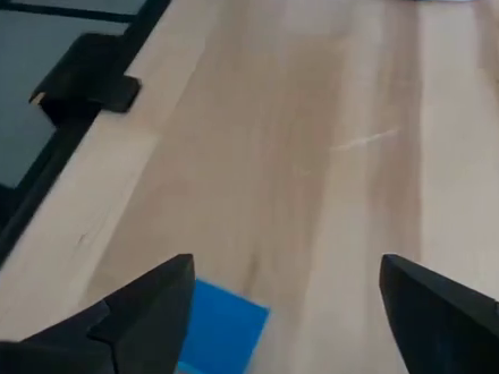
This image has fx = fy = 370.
1. Does the blue block at [222, 337] lie left or right of the jaws?
left
2. In the picture from the camera on the wrist, what's the up/down difference between the blue block at [222, 337] and the gripper's direction line? Round it.
3 centimetres down
